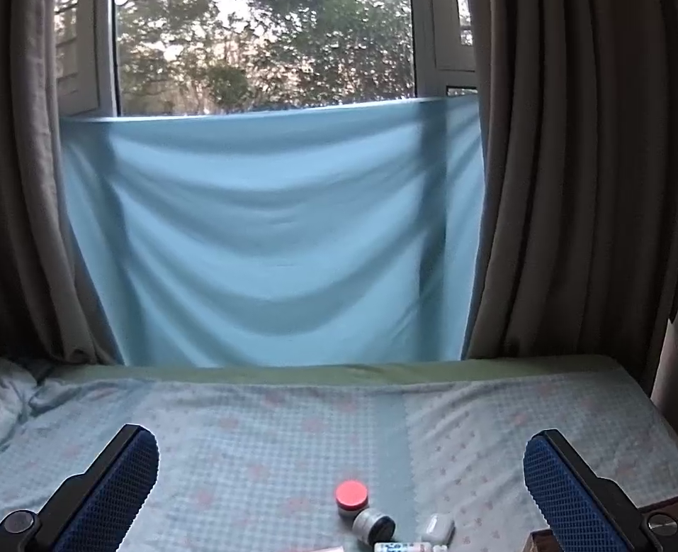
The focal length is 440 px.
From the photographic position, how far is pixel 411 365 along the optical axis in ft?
3.34

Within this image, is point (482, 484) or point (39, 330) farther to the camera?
point (39, 330)

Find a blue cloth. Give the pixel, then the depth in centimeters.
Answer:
(273, 234), 117.7 centimeters

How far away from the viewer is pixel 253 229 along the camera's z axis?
1.18 metres

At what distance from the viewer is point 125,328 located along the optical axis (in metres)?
1.30

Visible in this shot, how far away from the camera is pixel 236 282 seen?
1.23 metres

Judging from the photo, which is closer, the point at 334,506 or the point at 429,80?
the point at 334,506

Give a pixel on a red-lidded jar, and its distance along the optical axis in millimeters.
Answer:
(352, 497), 632 millimeters

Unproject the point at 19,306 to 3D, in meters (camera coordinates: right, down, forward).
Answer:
(-0.960, 0.074, 1.052)

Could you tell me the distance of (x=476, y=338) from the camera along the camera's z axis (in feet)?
3.49

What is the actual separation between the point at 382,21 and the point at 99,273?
1096 millimetres

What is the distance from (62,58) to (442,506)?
1.51 meters

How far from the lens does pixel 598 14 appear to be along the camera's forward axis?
0.74 metres

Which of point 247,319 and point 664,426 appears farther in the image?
point 247,319

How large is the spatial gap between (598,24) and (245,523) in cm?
124.3

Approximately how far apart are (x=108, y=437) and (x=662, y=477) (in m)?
1.14

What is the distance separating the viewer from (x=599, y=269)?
38.24 inches

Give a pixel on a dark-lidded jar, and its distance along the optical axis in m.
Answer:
(373, 525), 0.567 m

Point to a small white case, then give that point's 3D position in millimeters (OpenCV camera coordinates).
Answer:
[437, 528], at (152, 387, 579)

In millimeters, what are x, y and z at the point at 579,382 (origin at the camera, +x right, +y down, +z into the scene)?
(558, 239, 878)

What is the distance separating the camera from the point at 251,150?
1108 millimetres
